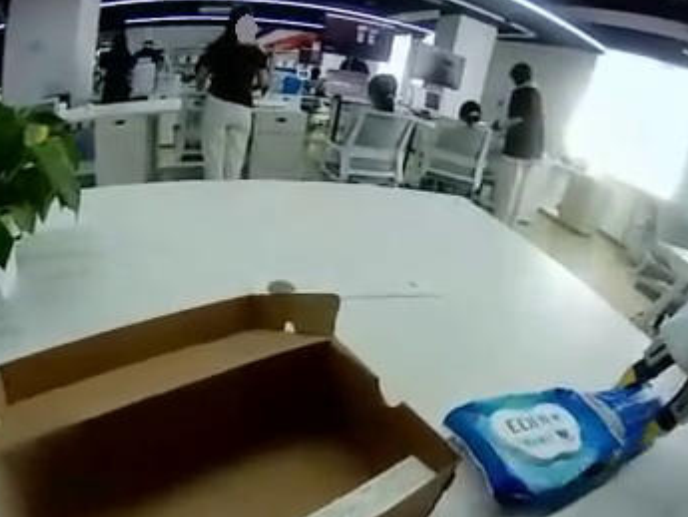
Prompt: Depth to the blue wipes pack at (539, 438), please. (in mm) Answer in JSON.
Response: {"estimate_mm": 338}

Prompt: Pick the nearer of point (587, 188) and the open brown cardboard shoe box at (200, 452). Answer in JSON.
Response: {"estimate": "open brown cardboard shoe box at (200, 452)"}

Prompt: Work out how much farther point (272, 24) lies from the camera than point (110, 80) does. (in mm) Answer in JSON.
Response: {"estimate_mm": 1531}

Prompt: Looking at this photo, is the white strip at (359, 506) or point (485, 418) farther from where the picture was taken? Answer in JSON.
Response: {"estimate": "point (485, 418)"}

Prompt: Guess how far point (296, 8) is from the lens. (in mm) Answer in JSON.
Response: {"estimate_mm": 5575}

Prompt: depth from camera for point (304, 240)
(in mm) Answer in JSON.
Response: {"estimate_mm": 768}

